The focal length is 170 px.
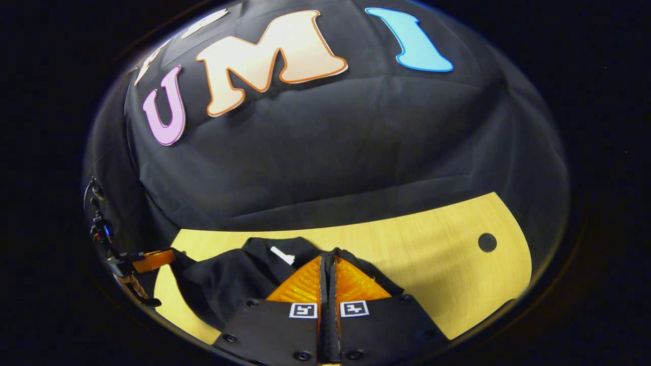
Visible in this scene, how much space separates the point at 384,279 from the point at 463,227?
0.690 feet

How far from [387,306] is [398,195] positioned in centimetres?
47.2

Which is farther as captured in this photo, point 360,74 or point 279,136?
point 279,136

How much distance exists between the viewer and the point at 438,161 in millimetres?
394

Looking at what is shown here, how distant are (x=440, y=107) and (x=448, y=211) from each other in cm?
29.2

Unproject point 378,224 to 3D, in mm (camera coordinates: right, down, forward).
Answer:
(119, 61, 336)

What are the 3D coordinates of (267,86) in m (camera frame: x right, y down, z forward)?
(-0.120, -0.282, 0.275)

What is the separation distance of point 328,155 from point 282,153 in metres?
0.117

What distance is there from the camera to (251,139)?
0.370 metres

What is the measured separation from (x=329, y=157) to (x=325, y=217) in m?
0.225

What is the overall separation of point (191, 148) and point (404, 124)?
23.49 inches

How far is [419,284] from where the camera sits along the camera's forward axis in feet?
0.663

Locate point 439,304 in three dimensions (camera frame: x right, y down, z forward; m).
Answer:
(0.181, 0.184, 0.155)

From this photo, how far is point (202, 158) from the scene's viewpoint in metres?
0.403

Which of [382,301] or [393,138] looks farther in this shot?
[393,138]

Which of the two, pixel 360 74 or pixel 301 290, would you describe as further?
pixel 360 74

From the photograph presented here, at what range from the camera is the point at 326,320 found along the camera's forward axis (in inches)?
2.51

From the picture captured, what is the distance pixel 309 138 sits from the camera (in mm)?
368

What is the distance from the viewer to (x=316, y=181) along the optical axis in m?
0.452

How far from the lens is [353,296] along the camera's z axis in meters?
0.083

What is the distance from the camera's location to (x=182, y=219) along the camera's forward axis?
600 millimetres

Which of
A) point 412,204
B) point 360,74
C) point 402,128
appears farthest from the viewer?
point 412,204

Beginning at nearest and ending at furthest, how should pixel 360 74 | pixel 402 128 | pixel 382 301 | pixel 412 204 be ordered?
pixel 382 301 < pixel 360 74 < pixel 402 128 < pixel 412 204
